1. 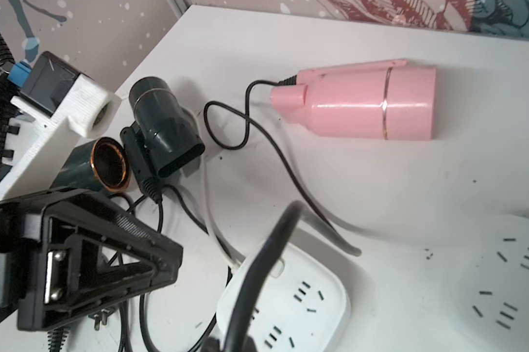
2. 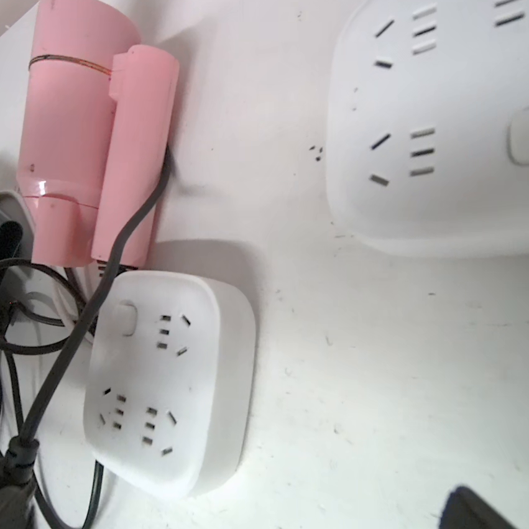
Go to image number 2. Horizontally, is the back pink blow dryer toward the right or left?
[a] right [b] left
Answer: b
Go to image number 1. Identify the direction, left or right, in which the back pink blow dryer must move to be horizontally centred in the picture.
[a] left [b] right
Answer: a
